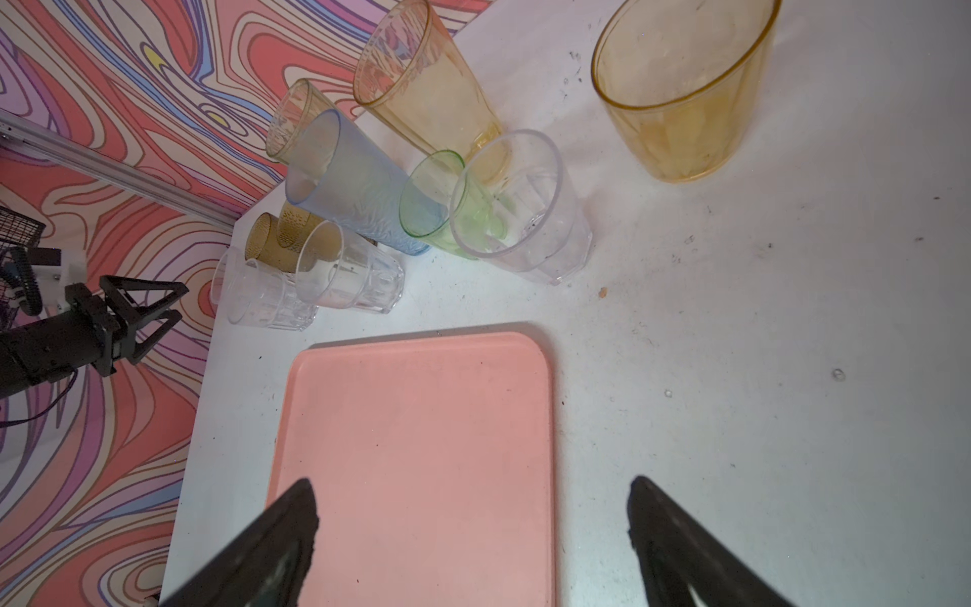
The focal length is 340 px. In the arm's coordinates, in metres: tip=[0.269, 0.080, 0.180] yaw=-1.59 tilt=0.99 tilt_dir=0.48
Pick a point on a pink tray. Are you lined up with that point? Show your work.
Pink tray: at (416, 426)
Going straight down, the gripper lands at: (613, 461)
Error right in the image ≈ -0.176 m
Error up in the image ≈ 0.025 m
Image right, in the arm's axes = (cos(yaw), sin(yaw)) = (cos(-1.59), sin(-1.59)) = (-0.019, -1.000)
Image up, in the arm's axes = (-sin(yaw), cos(yaw)) = (1.000, -0.019)
Move = error right · image right + error up · image up = -0.176 · (-0.019, -1.000) + 0.025 · (1.000, -0.019) = (0.028, 0.176) m
Target = tip + move = (0.269, 0.080) + (0.028, 0.176) = (0.297, 0.256) m
Distance to move = √(0.028² + 0.176²) = 0.178 m
Lined up (within 0.02 m)? 0.178 ≥ 0.02, so no
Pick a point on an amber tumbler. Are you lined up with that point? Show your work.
Amber tumbler: at (659, 108)
Going straight down, the gripper lands at: (613, 461)
Error right in the image ≈ 0.069 m
Error up in the image ≈ 0.160 m
Image right, in the arm's axes = (cos(yaw), sin(yaw)) = (cos(-1.59), sin(-1.59)) = (-0.019, -1.000)
Image up, in the arm's axes = (-sin(yaw), cos(yaw)) = (1.000, -0.019)
Move = error right · image right + error up · image up = 0.069 · (-0.019, -1.000) + 0.160 · (1.000, -0.019) = (0.159, -0.072) m
Target = tip + move = (0.269, 0.080) + (0.159, -0.072) = (0.428, 0.008) m
Distance to move = √(0.159² + (-0.072)²) = 0.175 m
Lined up (within 0.02 m)? 0.175 ≥ 0.02, so no
